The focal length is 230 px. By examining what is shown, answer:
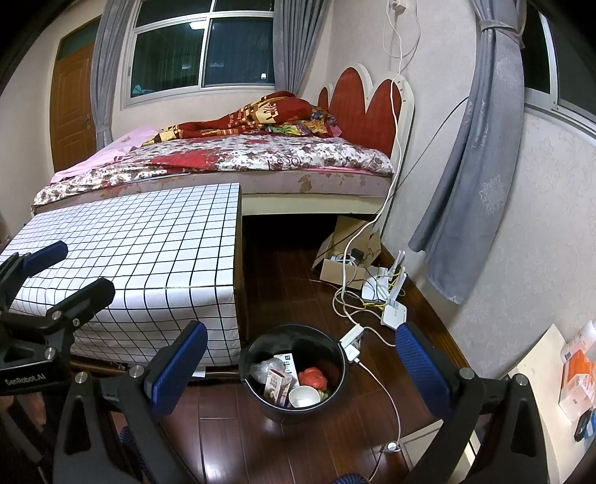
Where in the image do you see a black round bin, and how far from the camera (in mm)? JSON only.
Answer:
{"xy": [337, 355], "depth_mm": 509}

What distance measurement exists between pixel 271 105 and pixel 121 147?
113.6 centimetres

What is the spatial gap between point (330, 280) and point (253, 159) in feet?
2.007

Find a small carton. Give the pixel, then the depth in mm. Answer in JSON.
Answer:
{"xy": [277, 385], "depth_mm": 484}

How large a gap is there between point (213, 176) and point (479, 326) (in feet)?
3.705

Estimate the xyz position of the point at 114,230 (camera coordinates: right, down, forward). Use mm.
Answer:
(-517, -74, 483)

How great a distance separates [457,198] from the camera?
528 millimetres

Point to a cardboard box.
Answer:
(342, 257)

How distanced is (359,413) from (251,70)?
2.614 m

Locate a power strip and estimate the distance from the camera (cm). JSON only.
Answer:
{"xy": [352, 338], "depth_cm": 73.3}

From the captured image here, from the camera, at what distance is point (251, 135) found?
1332 millimetres

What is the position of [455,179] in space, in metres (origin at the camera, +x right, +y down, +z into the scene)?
(0.467, -0.234, 0.547)

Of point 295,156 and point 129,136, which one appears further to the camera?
point 129,136

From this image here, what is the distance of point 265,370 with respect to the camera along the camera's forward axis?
0.521 meters

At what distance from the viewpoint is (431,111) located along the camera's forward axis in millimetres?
710

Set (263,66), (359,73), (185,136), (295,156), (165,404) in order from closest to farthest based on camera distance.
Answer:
(165,404), (295,156), (359,73), (185,136), (263,66)

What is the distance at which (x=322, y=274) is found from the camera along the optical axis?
1017 mm

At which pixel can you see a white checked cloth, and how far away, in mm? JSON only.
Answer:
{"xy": [149, 253], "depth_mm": 419}

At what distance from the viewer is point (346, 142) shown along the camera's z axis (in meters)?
1.343

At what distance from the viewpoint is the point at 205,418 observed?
19.98 inches

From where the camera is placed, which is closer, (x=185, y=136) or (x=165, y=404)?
(x=165, y=404)

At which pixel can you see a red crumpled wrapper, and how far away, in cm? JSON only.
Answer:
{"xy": [313, 376], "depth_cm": 53.8}

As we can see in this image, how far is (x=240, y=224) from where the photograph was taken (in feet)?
1.889
